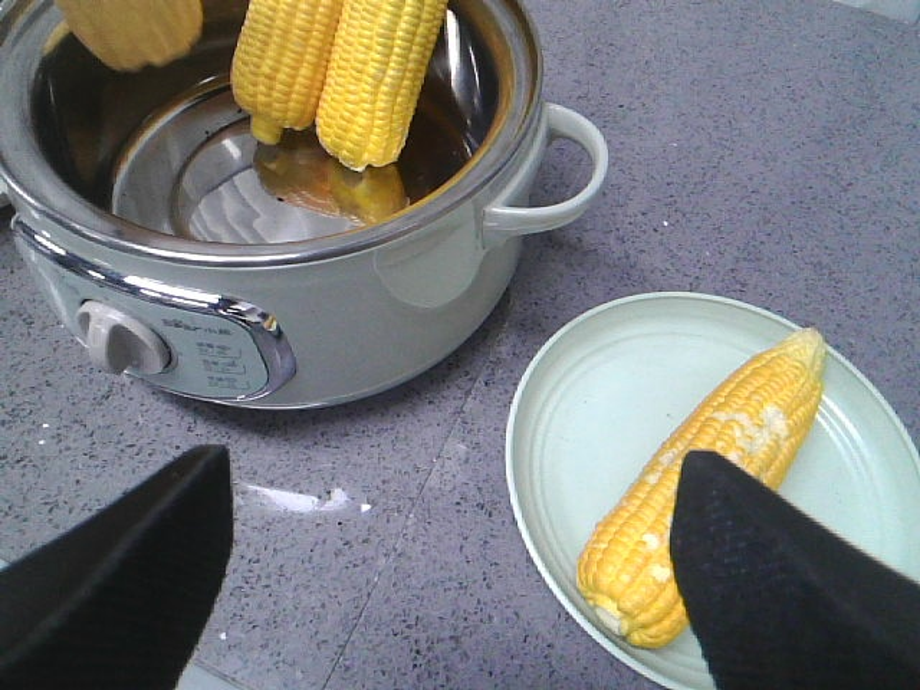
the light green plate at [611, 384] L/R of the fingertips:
right
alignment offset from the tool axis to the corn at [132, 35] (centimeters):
14.0 to the left and 7.6 up
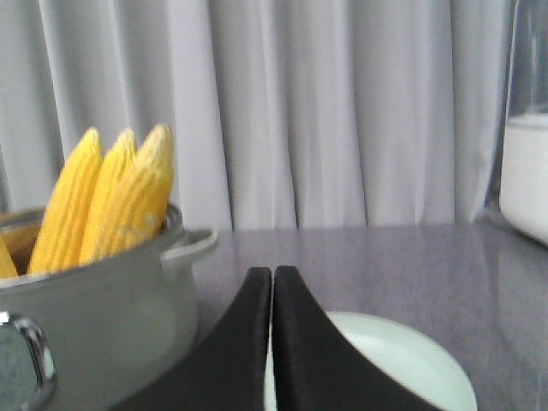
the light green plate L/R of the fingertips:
right
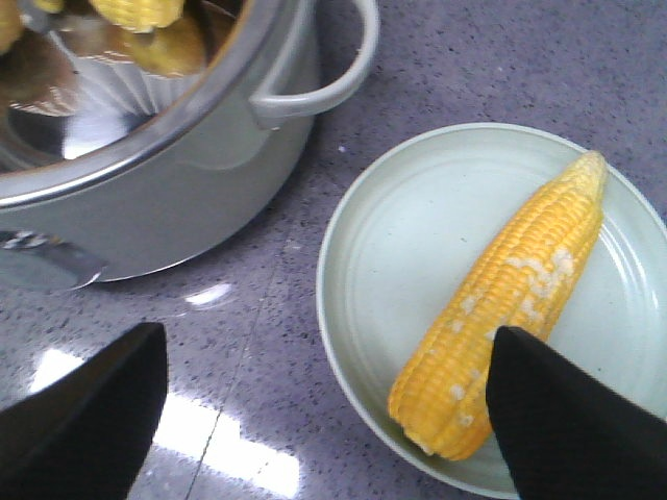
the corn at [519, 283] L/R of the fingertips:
right
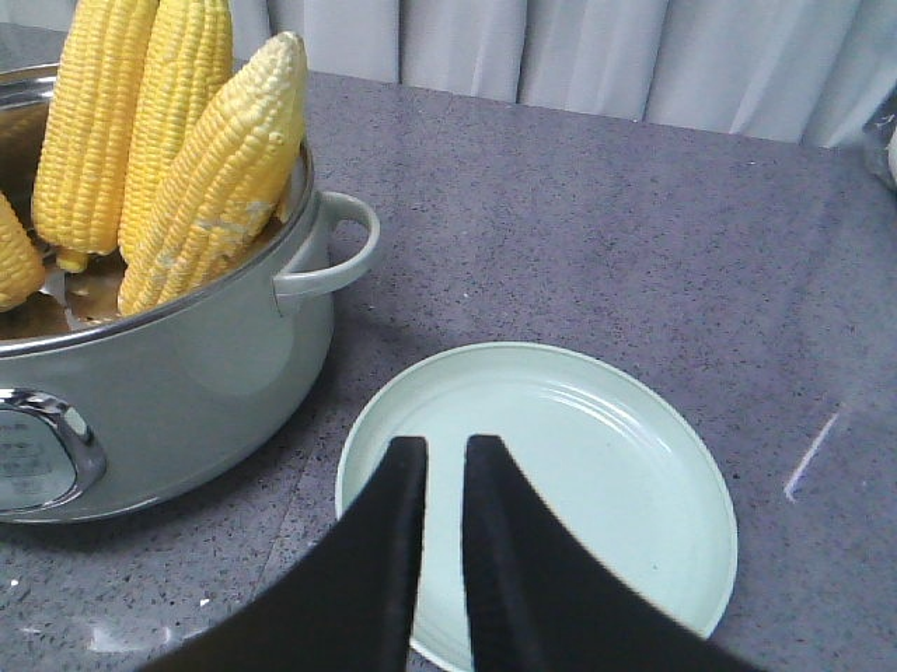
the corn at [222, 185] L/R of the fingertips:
left
